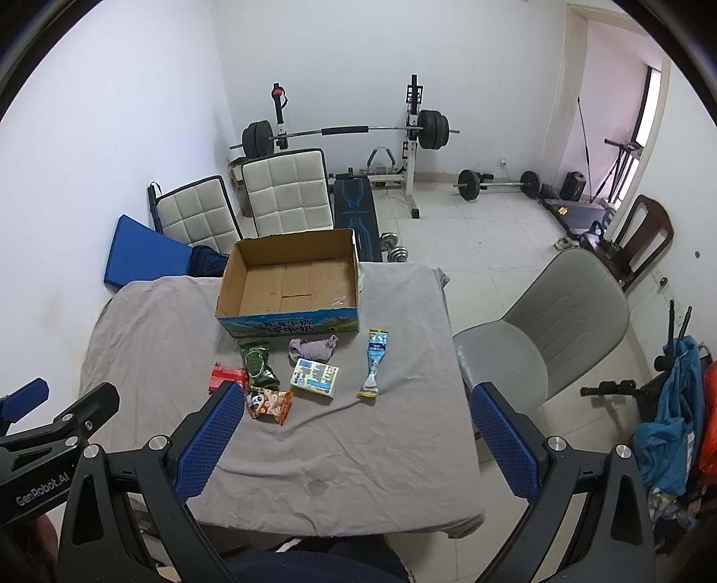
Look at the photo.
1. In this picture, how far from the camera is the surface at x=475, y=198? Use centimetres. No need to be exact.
217 centimetres.
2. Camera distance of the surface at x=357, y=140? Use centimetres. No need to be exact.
190 centimetres.
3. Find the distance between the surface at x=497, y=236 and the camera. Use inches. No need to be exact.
74 inches.
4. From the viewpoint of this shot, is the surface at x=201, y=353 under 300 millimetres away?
Nope.
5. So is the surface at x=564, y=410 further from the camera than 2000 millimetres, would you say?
Nope.
